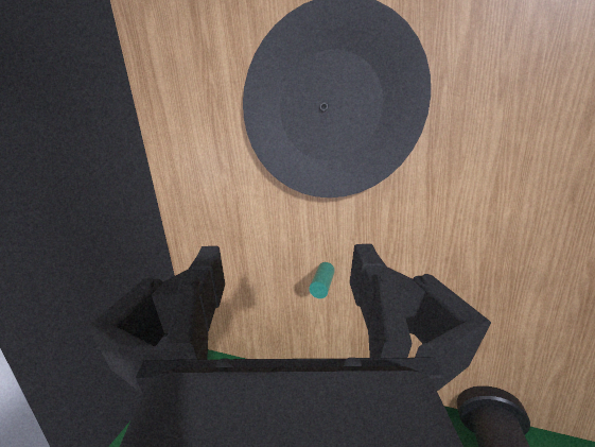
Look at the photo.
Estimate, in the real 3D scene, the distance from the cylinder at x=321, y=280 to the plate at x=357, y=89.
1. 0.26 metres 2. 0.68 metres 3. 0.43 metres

1.

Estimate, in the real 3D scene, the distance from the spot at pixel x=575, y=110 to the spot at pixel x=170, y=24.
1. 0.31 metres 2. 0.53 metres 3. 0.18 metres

2.

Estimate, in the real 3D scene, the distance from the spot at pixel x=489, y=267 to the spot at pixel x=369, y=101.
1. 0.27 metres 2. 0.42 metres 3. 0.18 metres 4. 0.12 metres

1.

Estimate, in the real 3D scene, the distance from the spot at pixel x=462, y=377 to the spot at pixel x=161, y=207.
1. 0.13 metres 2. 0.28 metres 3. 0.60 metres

3.

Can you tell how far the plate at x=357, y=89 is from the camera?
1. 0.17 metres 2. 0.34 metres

2.

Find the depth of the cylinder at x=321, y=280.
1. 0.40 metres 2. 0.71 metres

1.

